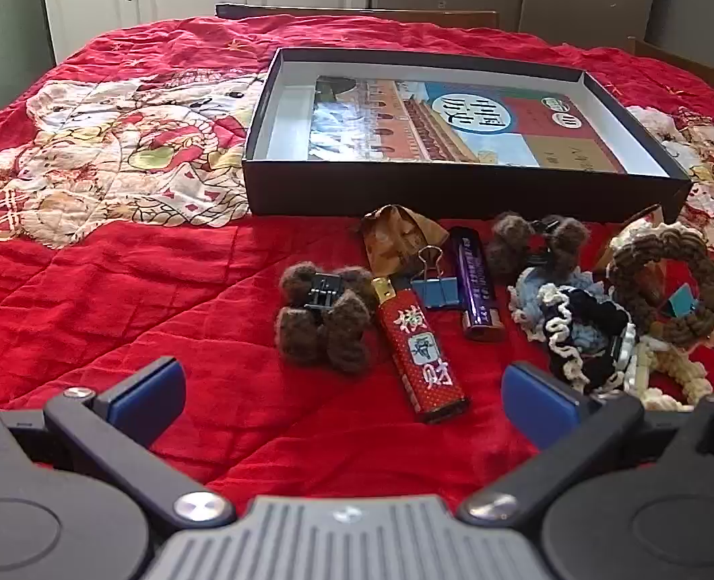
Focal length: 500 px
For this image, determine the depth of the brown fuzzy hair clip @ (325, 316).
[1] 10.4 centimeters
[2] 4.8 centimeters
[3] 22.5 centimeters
[3] 22.5 centimeters
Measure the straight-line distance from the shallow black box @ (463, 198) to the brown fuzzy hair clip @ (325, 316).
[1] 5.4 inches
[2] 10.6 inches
[1] 5.4 inches
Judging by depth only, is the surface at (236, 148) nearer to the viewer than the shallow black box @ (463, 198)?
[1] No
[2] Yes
[1] No
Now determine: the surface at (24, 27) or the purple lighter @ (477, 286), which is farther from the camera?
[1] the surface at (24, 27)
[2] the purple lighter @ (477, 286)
[1] the surface at (24, 27)
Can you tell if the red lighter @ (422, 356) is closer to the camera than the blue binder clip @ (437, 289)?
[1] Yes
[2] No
[1] Yes
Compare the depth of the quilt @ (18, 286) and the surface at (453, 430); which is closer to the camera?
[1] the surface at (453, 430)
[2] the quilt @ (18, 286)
[1] the surface at (453, 430)
